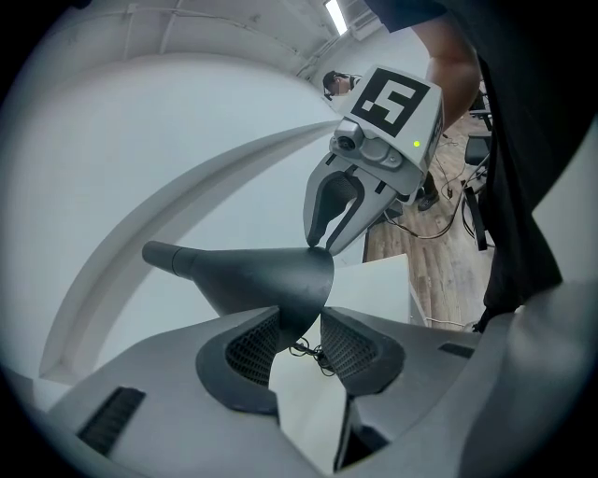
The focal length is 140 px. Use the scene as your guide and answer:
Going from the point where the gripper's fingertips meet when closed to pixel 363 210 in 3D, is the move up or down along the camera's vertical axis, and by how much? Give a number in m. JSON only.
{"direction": "up", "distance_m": 0.081}

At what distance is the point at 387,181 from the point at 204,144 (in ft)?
2.530

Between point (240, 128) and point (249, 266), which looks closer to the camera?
point (249, 266)

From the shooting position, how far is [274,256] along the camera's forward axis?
5.62 inches

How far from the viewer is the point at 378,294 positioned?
36.4cm

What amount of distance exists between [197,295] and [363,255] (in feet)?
4.914

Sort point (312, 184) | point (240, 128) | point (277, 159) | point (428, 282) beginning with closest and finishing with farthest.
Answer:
point (312, 184)
point (240, 128)
point (428, 282)
point (277, 159)

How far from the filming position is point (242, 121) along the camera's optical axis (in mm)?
708

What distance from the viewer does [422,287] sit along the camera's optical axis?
76.5 centimetres

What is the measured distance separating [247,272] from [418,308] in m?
0.700

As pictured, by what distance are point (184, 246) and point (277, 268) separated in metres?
0.604

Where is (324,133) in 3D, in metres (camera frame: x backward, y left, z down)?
(-1.984, -0.409, -1.735)

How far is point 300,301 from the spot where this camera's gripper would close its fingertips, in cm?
1.0

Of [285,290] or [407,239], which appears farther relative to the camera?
[407,239]

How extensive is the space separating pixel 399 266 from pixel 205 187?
2.979 feet

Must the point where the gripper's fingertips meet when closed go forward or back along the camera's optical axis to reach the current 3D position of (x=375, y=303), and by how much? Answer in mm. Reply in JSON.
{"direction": "forward", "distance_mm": 244}

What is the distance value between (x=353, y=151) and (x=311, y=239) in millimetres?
108

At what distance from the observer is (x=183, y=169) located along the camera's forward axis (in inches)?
17.09

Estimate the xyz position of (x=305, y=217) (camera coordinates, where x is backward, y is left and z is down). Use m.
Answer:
(-0.176, -0.007, -0.027)

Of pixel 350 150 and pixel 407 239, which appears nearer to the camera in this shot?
pixel 350 150

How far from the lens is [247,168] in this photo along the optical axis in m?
0.836

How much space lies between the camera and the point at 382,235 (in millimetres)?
1420

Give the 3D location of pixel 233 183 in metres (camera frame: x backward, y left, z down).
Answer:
(-0.742, 0.386, -0.319)

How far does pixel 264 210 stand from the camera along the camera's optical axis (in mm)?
831

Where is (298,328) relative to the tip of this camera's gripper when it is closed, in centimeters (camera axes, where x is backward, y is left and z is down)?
(-0.1, 0.9, 2.5)

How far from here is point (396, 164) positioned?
0.336 ft

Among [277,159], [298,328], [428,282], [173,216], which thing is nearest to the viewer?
[298,328]
